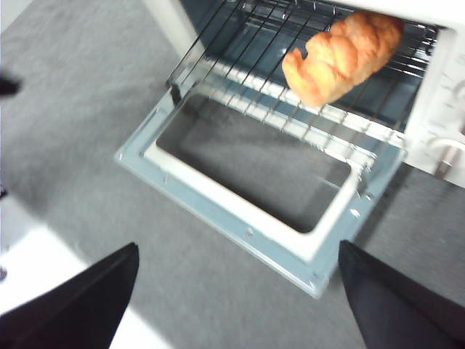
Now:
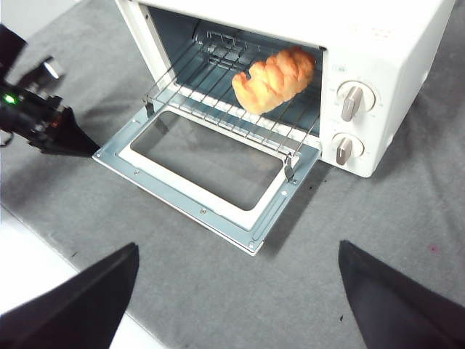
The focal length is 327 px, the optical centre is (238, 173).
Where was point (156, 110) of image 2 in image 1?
[184, 95]
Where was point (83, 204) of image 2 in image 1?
[110, 210]
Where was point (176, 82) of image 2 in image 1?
[206, 56]
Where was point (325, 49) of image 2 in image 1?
[446, 29]
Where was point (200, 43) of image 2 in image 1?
[233, 1]
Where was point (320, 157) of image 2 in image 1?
[403, 159]
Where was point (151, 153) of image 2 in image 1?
[181, 148]
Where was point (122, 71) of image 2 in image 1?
[141, 38]
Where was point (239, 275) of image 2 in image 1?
[296, 310]
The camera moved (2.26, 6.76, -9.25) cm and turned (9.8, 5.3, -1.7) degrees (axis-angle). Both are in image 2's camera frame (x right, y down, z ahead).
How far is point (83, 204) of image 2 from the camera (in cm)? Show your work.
In image 1: (110, 210)
Lens distortion: small
With the camera's turn undone = (110, 210) rotated by (-9.8, -5.3, 1.7) degrees = (66, 267)
Disparity in y = 267 - 204 = 63 px
Pixels from centre = 267 - 173 = 94 px
Depth = (focal length * move down - pixels from centre * move ahead) / disparity = (327 * 6.76 - 94 * (-9.25)) / 63 = (2210.52 - (-869.5)) / 63 = 3080.02 / 63 = 48.9 cm
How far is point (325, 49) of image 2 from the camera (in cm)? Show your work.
In image 1: (446, 29)
Lens distortion: small
With the camera's turn undone = (446, 29) rotated by (-9.8, -5.3, 1.7) degrees = (399, 102)
Disparity in x = 399 - 325 = 74 px
Pixels from centre = 399 - 238 = 161 px
Depth = (focal length * move right - pixels from centre * move ahead) / disparity = (327 * 2.26 - 161 * (-9.25)) / 74 = (739.02 - (-1489.25)) / 74 = 2228.27 / 74 = 30.1 cm
